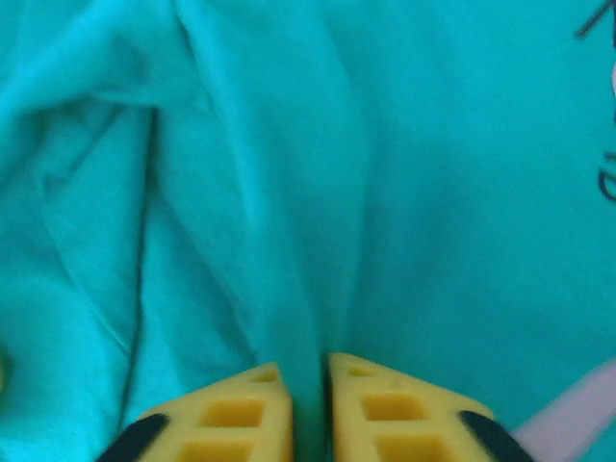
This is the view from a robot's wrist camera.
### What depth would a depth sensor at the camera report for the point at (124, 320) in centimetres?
10.7 cm.

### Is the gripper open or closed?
The gripper is closed on a fold of the fabric.

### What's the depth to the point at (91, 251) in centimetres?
10.8 cm.

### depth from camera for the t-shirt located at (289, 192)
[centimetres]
10.1 cm.

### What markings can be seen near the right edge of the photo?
There are dark printed lines or letters, only partly in view.

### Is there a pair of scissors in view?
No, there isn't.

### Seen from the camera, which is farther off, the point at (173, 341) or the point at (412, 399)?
The point at (173, 341).

